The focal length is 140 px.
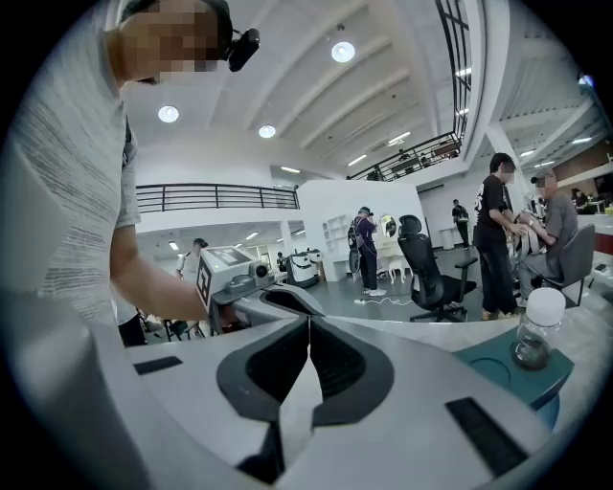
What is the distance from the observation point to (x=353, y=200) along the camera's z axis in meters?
4.135

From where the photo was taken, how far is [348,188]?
420.8 cm

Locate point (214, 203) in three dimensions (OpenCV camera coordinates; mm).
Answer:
(-2849, -1267, 3813)

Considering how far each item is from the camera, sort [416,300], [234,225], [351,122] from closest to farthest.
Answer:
[416,300] < [234,225] < [351,122]

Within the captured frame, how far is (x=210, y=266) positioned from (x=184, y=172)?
210.75 inches

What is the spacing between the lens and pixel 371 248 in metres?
2.630

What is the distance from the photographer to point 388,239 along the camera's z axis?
11.618ft

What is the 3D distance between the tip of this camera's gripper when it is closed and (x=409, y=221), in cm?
140.7

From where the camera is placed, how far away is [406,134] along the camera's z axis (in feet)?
16.622

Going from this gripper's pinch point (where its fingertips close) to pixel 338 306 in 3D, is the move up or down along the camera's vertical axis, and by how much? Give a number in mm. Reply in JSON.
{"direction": "down", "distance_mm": 1056}

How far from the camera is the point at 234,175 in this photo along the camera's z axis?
429.5cm

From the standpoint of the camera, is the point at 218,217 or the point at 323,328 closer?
the point at 323,328

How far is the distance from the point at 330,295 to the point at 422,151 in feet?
18.881

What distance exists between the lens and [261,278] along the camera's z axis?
209 mm

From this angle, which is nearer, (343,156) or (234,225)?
(234,225)

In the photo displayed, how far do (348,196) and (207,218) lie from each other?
4224mm

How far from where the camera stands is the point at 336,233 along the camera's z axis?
15.079 ft

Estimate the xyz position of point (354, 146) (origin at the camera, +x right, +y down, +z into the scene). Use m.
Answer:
(2.330, -4.972, 6.280)

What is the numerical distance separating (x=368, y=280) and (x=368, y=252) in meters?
0.587

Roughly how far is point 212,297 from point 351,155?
28.387 ft

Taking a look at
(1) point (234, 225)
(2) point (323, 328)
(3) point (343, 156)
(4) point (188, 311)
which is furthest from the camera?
(3) point (343, 156)

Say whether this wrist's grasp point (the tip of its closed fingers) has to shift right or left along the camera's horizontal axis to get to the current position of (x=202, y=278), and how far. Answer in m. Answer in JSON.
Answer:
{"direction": "left", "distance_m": 0.142}

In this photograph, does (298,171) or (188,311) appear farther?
(298,171)

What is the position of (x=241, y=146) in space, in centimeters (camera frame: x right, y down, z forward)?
(-247.8, -366.1, 447.6)

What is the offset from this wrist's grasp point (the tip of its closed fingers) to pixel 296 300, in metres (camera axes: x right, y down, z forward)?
(-0.009, 0.019, 0.077)

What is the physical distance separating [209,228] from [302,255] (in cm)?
301.2

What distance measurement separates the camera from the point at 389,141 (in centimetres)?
568.4
